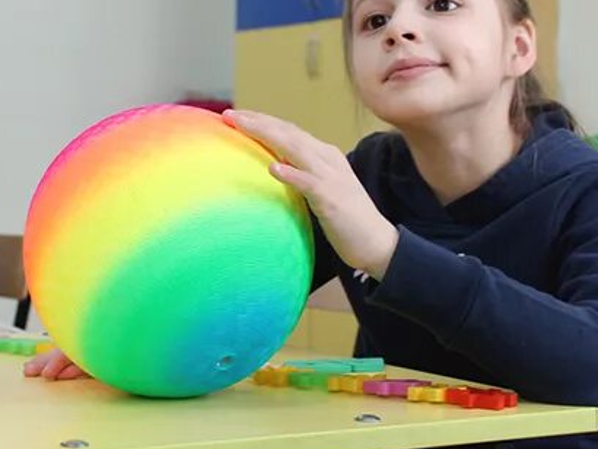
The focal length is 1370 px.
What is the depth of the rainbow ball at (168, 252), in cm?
111.0
